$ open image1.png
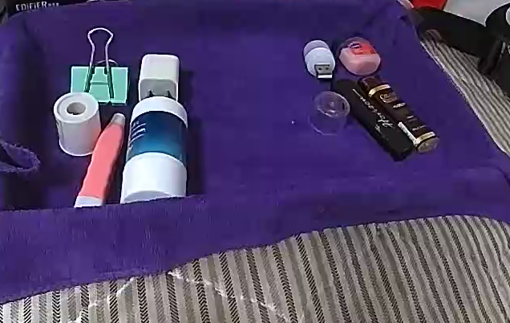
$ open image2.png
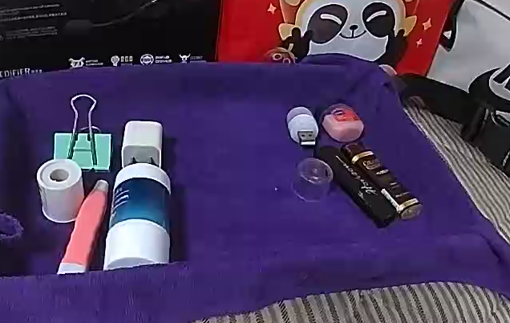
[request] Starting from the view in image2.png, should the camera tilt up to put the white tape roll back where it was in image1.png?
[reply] no
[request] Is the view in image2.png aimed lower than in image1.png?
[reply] no
